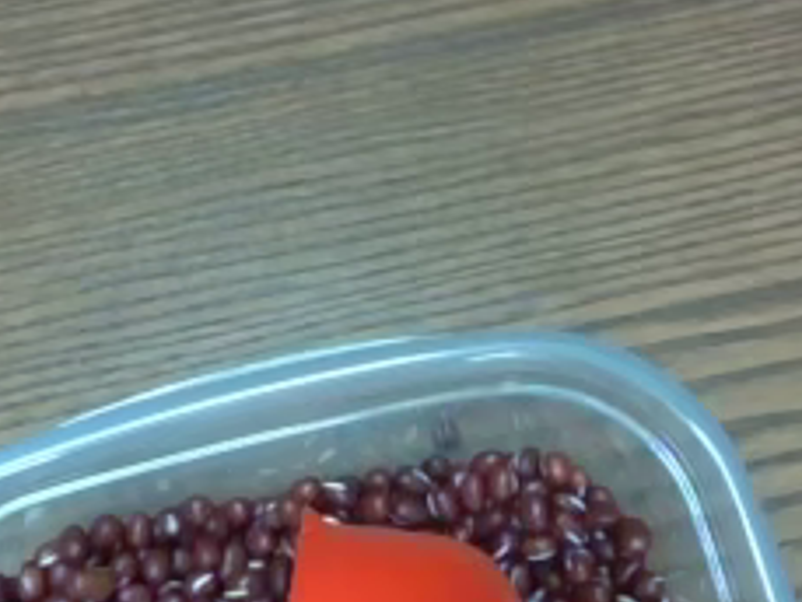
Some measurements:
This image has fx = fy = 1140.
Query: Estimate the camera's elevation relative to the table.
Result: The camera is at 26.0 cm.
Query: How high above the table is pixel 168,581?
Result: Its height is 4.3 cm.
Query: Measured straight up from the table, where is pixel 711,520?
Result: It's 6.8 cm up.
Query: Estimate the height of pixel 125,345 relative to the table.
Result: Its height is 0.0 cm.
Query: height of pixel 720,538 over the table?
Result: Its height is 6.8 cm.
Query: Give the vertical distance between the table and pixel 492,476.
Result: Its height is 4.0 cm.
